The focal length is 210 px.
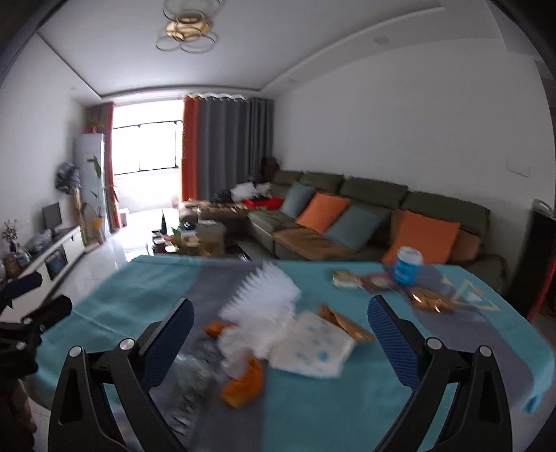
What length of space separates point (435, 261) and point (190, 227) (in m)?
1.771

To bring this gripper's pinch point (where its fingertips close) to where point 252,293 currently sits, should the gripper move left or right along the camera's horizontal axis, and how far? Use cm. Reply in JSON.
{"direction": "left", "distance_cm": 3.6}

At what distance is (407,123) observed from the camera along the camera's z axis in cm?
144.3

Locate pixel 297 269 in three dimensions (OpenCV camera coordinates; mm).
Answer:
(38, 63, 475)

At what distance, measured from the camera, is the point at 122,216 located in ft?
10.480

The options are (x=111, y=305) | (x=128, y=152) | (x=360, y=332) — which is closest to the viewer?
(x=360, y=332)

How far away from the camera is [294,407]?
17.4cm

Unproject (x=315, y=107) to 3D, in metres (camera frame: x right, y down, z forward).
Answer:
(0.501, -1.908, 2.587)

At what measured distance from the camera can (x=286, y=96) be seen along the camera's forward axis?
319.2 cm

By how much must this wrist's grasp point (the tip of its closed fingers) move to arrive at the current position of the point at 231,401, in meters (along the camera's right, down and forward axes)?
(-0.051, 0.127, 0.040)

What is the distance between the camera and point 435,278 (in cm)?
42.3

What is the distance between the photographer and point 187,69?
6.630 feet

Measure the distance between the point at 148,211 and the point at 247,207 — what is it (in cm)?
247.9

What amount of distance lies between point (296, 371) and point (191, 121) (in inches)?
156.76

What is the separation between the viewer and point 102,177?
2.398 metres

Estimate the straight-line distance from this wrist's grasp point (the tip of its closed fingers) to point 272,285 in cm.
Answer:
13.9

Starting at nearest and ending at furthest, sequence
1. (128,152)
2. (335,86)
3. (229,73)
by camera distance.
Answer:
1. (335,86)
2. (229,73)
3. (128,152)

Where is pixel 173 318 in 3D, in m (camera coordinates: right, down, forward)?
(-0.050, 0.036, 0.086)

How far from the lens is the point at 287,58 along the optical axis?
1984mm

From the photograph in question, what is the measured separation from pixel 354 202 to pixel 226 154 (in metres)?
2.705

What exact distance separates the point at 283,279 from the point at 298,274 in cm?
17.9

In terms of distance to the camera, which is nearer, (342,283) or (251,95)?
(342,283)

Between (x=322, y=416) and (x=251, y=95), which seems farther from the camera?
(x=251, y=95)

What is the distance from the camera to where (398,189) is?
154.4 cm

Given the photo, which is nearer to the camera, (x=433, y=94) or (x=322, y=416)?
(x=322, y=416)

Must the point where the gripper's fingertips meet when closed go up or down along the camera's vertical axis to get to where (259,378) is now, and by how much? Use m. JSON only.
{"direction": "down", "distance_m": 0.112}

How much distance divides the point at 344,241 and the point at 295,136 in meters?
2.292
